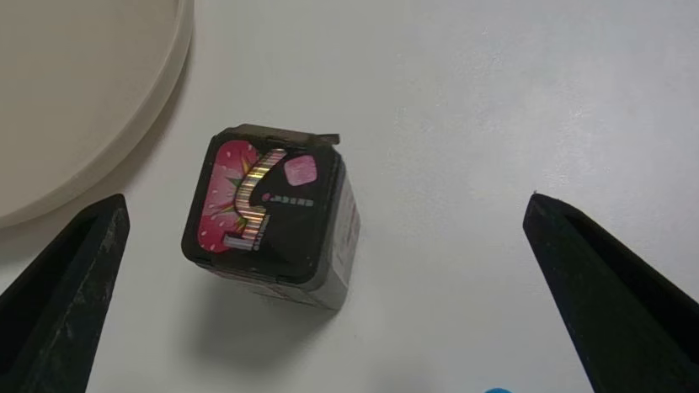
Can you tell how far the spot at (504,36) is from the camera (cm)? 25.8 centimeters
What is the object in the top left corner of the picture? It is a round, off-white item with a raised rim, like a plate or tray, only partly in view.
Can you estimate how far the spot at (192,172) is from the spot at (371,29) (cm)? 10.9 centimeters
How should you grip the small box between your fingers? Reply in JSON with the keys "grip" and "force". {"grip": "close on two opposite sides of the box", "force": "gentle, to avoid denting it"}
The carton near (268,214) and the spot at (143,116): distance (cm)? 11.1 centimeters
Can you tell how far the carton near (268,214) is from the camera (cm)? 15.2 centimeters
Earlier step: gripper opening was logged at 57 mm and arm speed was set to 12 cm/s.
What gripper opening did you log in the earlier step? The gripper opening was logged at 57 mm.
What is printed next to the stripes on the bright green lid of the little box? The lid is black, not green.
